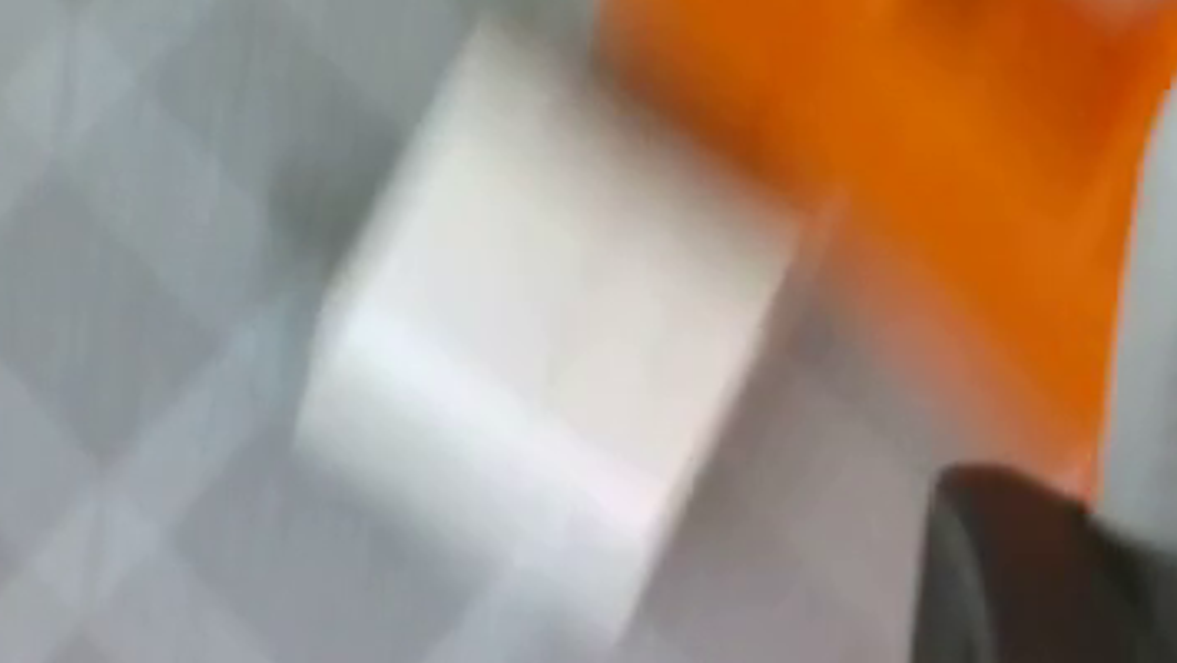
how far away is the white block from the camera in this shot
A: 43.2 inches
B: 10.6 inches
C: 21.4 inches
B

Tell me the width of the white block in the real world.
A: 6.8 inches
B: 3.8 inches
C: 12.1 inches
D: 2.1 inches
D

